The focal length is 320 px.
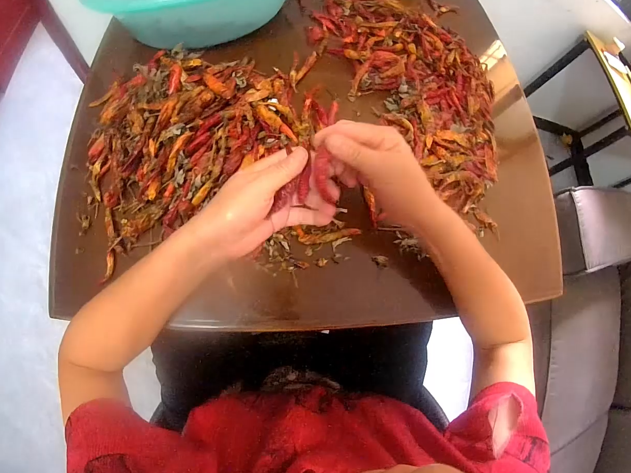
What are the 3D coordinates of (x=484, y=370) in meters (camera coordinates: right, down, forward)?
(0.214, 0.167, 0.332)

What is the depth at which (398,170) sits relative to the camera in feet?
0.922

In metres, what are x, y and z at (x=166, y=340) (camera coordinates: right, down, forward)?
(-0.240, 0.172, 0.458)

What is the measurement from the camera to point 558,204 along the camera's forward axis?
744 mm

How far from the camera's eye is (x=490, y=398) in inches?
10.35

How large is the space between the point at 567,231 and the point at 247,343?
904 millimetres

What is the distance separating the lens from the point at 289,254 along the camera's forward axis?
0.351 m

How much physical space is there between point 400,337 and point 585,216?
2.293 feet

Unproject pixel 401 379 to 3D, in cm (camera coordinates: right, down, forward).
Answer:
(15.5, 25.2, 50.9)

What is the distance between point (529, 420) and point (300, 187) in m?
0.335

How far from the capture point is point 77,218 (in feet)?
1.032

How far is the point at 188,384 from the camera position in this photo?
46.5cm

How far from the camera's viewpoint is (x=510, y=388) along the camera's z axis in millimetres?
265

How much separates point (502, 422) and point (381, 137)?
301mm

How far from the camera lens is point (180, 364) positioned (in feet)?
1.518

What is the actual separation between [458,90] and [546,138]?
61.06 inches

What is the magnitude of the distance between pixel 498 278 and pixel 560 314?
0.751 metres

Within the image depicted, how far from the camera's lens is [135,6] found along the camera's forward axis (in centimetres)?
25.8
